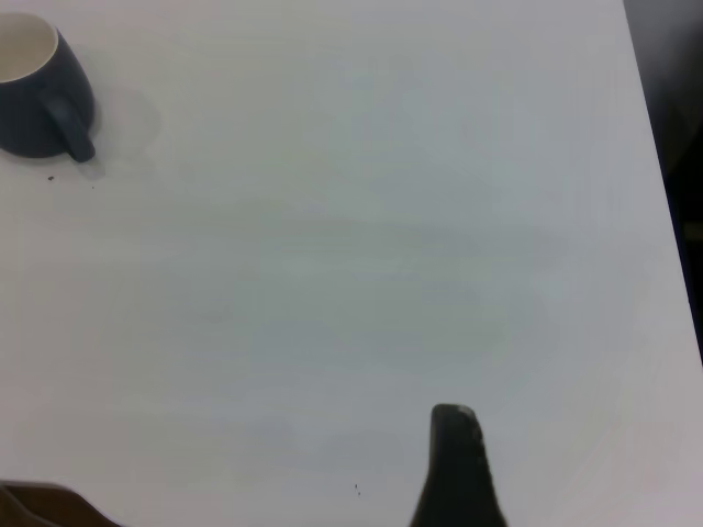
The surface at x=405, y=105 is 0.000 m above the work surface.
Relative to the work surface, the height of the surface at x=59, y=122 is 0.058 m.
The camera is 0.457 m above the work surface.
